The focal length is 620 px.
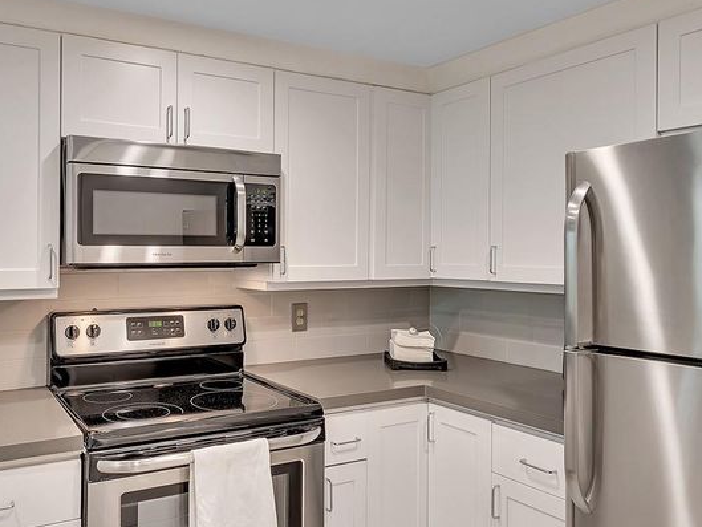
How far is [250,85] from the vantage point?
2.34m

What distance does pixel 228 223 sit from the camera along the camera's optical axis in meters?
2.23

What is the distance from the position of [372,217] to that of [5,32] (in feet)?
5.16

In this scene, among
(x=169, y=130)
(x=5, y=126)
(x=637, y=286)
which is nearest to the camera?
(x=637, y=286)

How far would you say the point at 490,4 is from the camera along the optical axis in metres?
2.20

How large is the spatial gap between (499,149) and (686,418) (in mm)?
1427

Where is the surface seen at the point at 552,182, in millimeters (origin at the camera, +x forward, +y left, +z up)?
(2404, -705, 292)

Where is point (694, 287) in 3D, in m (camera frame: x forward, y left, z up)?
(1.42, -0.69, -0.05)

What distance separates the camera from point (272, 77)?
2.41 m

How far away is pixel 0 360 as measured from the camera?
2.01m

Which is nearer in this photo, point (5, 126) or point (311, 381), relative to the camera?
point (5, 126)

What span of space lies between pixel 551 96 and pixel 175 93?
1371 millimetres

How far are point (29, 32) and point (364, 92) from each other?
4.47 feet

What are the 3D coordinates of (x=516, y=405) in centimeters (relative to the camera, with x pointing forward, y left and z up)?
(218, -53, -47)

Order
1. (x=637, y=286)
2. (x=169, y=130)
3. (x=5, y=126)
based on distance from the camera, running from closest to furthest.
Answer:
(x=637, y=286), (x=5, y=126), (x=169, y=130)

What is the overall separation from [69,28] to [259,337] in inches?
57.1

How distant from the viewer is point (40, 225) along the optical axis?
6.16 feet

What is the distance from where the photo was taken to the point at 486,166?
8.75ft

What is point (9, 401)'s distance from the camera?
1.88 m

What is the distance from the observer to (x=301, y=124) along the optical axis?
8.18ft

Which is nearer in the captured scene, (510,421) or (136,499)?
(136,499)

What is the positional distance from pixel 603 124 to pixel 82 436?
6.43ft

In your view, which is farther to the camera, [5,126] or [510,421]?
[510,421]
